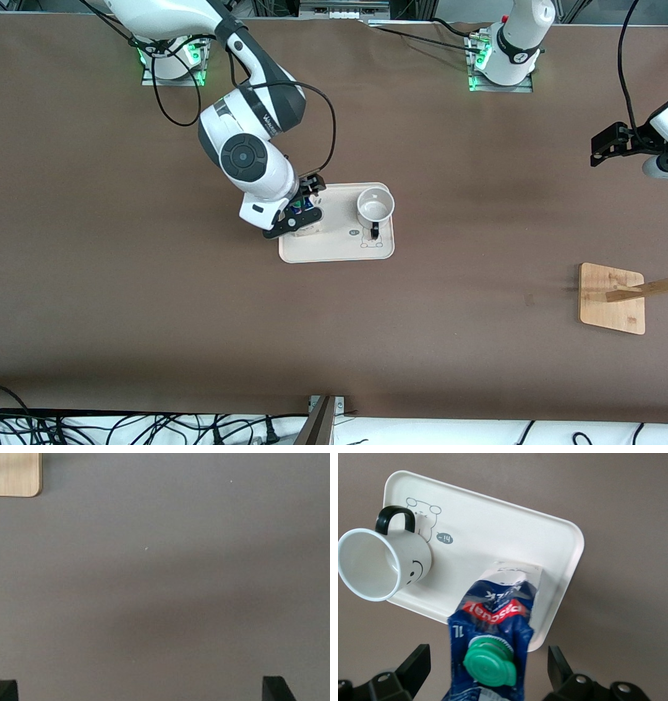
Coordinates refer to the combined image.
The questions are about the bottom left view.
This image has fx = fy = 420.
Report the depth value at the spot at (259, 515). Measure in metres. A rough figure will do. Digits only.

0.55

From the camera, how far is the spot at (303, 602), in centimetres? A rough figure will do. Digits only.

58

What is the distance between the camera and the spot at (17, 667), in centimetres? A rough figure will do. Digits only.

61

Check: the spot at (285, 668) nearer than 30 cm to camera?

No

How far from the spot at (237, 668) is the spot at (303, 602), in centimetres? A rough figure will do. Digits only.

13

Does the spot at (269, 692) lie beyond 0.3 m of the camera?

No

